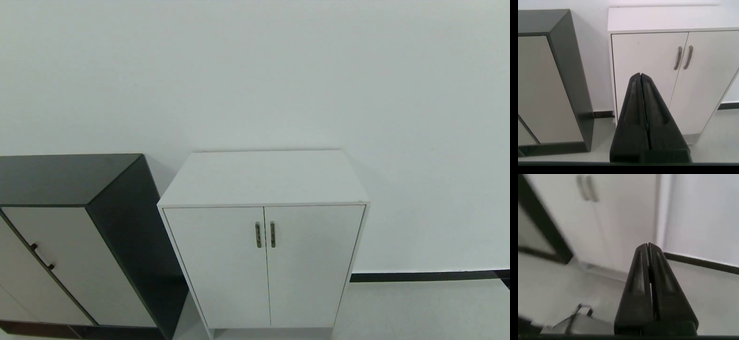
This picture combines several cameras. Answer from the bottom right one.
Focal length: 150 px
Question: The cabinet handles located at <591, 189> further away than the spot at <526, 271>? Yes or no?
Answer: No

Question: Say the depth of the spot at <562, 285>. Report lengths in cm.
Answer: Approx. 122.4 cm

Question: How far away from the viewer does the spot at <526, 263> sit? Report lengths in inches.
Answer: Approx. 55.5 in

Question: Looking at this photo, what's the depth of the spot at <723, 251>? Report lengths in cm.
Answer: Approx. 99.0 cm

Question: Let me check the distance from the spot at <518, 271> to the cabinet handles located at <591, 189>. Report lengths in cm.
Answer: Approx. 119.2 cm

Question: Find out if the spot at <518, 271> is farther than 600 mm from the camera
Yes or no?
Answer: Yes

